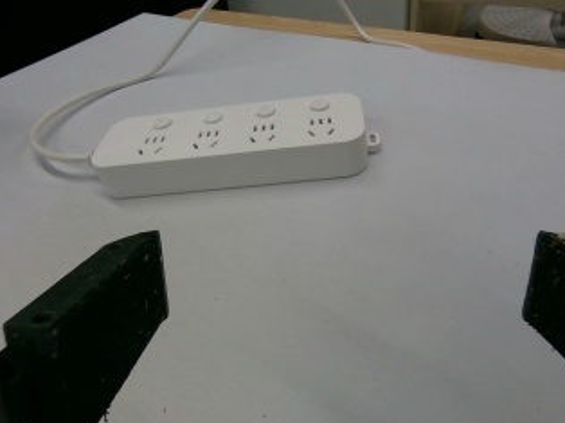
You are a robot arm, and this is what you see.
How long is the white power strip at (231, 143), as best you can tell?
Around 199 mm

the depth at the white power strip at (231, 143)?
Around 279 mm

